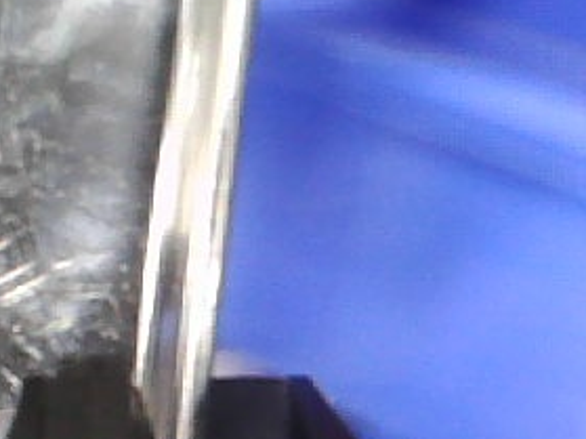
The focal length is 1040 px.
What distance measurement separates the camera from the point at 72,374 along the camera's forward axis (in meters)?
0.116

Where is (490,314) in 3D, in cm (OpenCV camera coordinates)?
(6.3, 3.1, 35.7)

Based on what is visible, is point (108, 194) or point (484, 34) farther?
point (484, 34)

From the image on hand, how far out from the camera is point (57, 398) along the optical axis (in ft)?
0.362

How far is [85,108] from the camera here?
14.7 centimetres

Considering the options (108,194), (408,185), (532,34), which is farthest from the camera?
(532,34)

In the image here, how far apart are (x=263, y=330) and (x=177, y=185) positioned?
0.251 metres

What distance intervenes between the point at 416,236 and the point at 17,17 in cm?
20.6

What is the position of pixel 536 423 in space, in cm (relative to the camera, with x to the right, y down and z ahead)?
(7.9, 6.7, 36.6)

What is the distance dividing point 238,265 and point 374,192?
0.233 feet

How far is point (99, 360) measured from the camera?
0.467ft

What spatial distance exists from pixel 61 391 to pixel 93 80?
53 mm

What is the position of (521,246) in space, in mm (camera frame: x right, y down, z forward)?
(69, 8, 336)

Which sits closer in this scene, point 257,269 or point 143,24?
point 143,24

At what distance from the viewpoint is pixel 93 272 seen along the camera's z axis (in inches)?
5.69

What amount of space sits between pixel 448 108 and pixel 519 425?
133 millimetres

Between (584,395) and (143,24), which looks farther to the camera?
(584,395)

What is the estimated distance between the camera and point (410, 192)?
1.057ft

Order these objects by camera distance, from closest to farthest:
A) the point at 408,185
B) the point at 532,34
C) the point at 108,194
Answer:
1. the point at 108,194
2. the point at 408,185
3. the point at 532,34

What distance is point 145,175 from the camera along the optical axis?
14.6 cm

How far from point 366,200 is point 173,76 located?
0.190 m

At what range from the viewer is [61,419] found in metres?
0.107

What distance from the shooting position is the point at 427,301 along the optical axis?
1.153 ft
